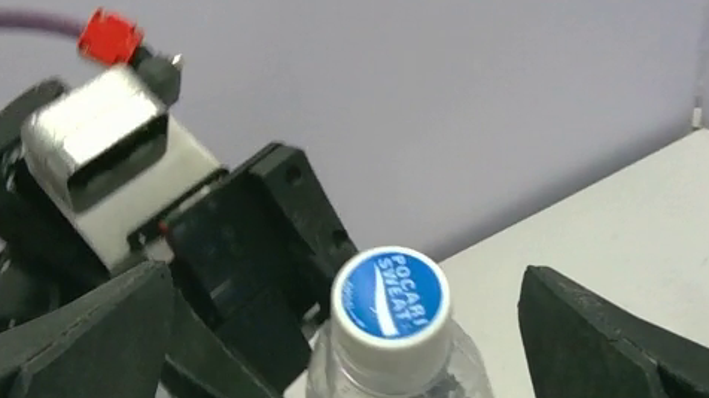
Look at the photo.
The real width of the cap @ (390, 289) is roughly 2.9 cm.
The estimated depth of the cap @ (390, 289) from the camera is 16.2 cm.
